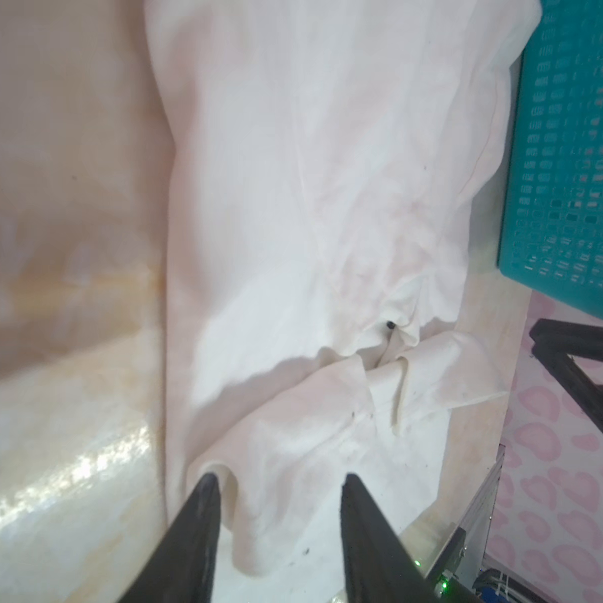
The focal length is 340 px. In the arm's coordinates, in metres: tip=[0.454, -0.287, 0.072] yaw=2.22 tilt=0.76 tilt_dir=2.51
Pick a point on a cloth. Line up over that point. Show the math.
Cloth: at (336, 109)
Where the gripper would land: (188, 413)
Gap right in the picture ≈ 0.076 m
Gap up in the picture ≈ 0.110 m
Picture right, in the arm's axes = (cos(yaw), sin(yaw)) = (cos(2.22), sin(2.22)) = (-0.605, 0.797)
Picture up, in the arm's axes = (-sin(yaw), cos(yaw)) = (-0.797, -0.605)
Move = gap right × picture right + gap up × picture up = 0.076 × (-0.605, 0.797) + 0.110 × (-0.797, -0.605) = (-0.134, -0.006) m
New position = tip + move = (0.454, -0.287) + (-0.134, -0.006) = (0.320, -0.293) m
Length of the move = √((-0.134)² + (-0.006)²) = 0.134 m
Already lined up (within 0.02 m)? 0.134 ≥ 0.02, so no
